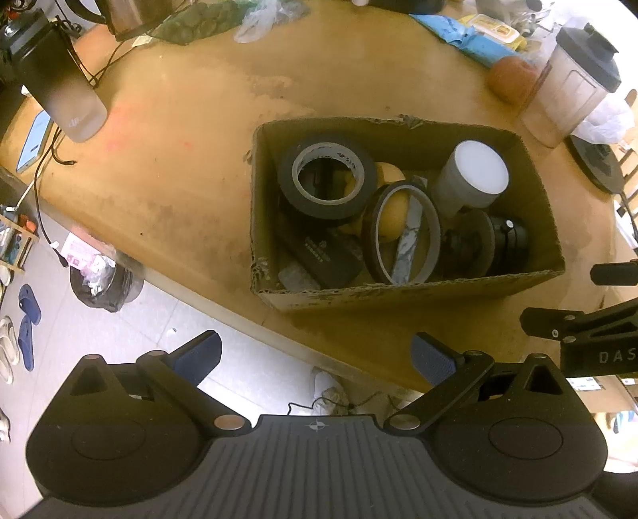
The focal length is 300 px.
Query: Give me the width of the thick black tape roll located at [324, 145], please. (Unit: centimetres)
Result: About 6.9 cm, judging by the image.
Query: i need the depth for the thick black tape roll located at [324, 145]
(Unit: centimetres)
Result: That's 21.1 cm.
